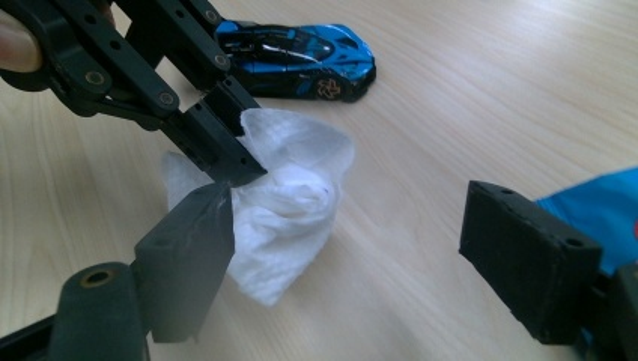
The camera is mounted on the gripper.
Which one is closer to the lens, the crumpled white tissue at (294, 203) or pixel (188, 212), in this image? Pixel (188, 212).
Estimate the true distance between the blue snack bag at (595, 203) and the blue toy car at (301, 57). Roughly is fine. 19 centimetres.
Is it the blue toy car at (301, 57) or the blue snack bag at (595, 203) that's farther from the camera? The blue toy car.
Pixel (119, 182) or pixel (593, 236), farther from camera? Pixel (119, 182).
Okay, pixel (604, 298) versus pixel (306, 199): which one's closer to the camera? Pixel (604, 298).
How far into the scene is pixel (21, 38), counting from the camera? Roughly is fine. 10 centimetres.
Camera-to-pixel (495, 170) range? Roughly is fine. 20 centimetres.
